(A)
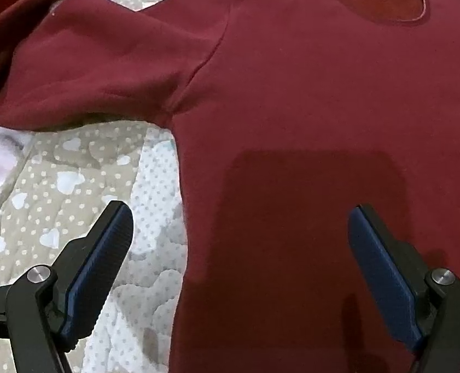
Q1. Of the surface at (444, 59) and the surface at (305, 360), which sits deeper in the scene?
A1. The surface at (444, 59).

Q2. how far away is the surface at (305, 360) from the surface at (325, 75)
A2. 0.176 metres.

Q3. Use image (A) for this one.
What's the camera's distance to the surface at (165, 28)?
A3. 0.222 metres.

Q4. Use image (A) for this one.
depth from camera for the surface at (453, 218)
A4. 0.165 metres.

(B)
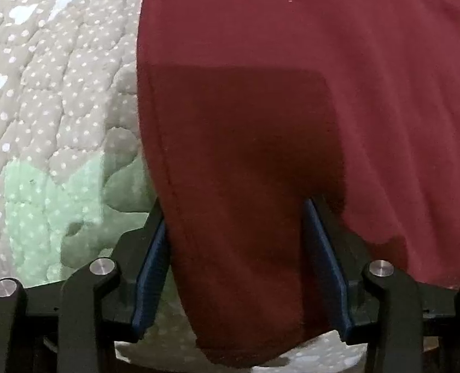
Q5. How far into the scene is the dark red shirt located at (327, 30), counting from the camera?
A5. 0.142 metres.

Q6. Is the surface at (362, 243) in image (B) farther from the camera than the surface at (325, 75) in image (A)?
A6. No.

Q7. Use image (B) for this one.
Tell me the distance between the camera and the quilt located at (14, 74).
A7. 0.116 metres.

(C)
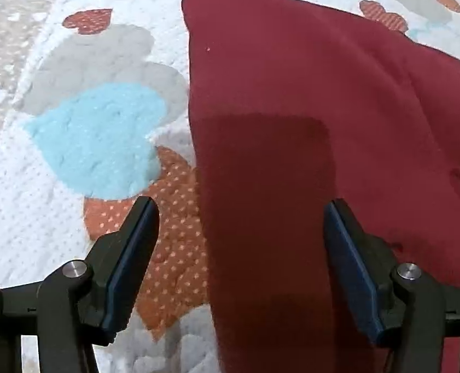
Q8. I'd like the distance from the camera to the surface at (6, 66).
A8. 0.206 metres.

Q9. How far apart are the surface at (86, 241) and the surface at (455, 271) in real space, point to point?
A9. 0.178 metres.

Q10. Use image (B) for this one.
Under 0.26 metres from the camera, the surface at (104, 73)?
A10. Yes.

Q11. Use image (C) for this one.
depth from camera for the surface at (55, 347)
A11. 0.056 metres.

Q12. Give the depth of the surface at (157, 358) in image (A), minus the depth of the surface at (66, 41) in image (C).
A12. -0.080 metres.

